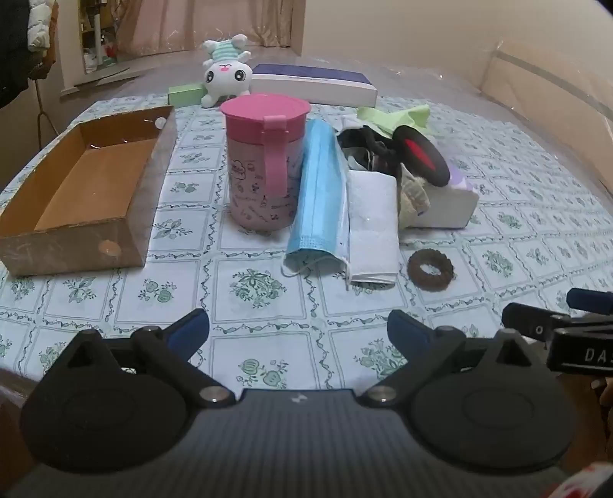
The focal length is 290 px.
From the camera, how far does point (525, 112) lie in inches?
44.36

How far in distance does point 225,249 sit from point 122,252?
111 mm

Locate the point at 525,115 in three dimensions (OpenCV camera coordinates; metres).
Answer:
(1.300, -0.724, 1.132)

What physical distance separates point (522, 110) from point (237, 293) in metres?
1.81

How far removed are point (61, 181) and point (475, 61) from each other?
7.002ft

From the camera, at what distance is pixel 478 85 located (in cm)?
144.5

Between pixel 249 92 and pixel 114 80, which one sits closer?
pixel 249 92

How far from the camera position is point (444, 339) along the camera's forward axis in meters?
0.08

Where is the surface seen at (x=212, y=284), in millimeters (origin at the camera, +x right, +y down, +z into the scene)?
(-84, 41, 264)

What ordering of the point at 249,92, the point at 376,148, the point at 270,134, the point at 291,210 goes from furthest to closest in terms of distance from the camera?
the point at 249,92 → the point at 291,210 → the point at 376,148 → the point at 270,134

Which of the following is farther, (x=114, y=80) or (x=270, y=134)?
(x=114, y=80)

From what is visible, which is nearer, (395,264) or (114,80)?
(395,264)

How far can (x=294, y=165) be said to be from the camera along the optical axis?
29.0 cm

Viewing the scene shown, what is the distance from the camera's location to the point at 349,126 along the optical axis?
0.32 meters

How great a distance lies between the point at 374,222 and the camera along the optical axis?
0.28 metres

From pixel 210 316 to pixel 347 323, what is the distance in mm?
123

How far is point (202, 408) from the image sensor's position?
0.177ft

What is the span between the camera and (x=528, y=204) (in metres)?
0.43

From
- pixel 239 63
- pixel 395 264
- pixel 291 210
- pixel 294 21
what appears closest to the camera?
pixel 395 264

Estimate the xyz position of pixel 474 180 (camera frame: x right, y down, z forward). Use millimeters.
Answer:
(337, -118, 466)

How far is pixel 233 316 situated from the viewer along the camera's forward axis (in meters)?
0.24

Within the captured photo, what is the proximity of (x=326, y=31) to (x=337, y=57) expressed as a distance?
0.541 ft

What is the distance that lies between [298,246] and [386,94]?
797 millimetres
